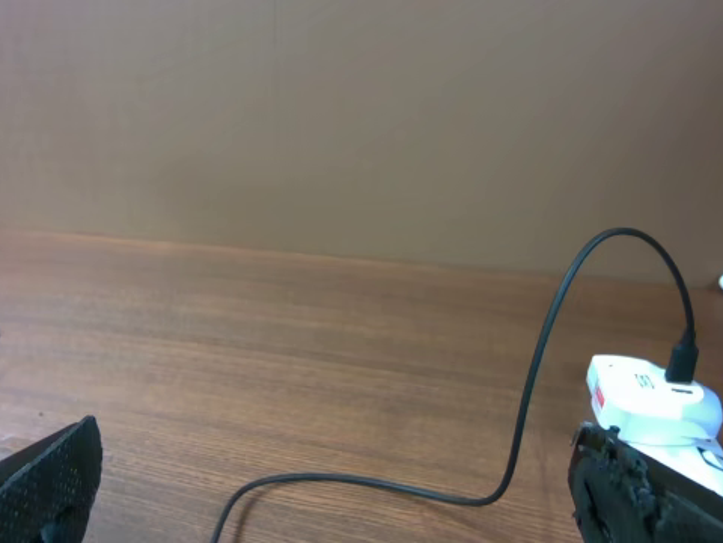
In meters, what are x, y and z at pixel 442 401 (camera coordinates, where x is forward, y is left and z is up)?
(0.391, -0.063, -0.103)

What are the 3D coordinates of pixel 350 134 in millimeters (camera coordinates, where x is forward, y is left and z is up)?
(579, 14, 161)

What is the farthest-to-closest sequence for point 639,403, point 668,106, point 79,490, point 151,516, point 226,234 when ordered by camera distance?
point 226,234
point 668,106
point 639,403
point 151,516
point 79,490

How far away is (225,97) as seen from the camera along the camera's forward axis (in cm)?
58.3

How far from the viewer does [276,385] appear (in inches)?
15.87

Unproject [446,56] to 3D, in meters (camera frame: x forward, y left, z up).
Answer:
(0.526, -0.090, 0.230)

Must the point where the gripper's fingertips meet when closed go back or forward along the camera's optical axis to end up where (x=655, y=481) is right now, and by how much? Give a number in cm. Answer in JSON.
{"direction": "back", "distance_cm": 2.1}

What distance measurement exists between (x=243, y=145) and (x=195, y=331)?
9.98 inches

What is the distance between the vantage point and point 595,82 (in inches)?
20.25

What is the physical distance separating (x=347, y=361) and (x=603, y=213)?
13.84 inches

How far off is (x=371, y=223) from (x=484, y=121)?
0.180 meters

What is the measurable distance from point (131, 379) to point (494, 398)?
11.85 inches

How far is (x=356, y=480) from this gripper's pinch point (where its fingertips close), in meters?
0.244

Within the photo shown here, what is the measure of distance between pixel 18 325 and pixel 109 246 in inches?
8.21

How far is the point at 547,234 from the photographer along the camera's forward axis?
1.947ft

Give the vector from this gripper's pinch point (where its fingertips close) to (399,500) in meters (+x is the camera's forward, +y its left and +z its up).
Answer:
(0.211, -0.029, -0.108)

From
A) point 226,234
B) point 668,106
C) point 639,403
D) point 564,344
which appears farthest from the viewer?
point 226,234

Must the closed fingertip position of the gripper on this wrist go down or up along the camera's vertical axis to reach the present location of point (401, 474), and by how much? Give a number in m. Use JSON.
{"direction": "down", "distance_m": 0.099}

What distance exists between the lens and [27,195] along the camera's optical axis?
692mm

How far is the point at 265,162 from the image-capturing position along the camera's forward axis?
2.003ft

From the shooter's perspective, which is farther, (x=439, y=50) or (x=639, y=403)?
(x=439, y=50)

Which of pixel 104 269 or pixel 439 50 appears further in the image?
pixel 104 269

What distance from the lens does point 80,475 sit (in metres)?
0.085

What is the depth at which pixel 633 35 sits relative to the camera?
0.491 m

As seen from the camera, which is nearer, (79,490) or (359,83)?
(79,490)

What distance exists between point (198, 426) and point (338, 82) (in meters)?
0.396

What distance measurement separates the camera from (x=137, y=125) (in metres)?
0.617
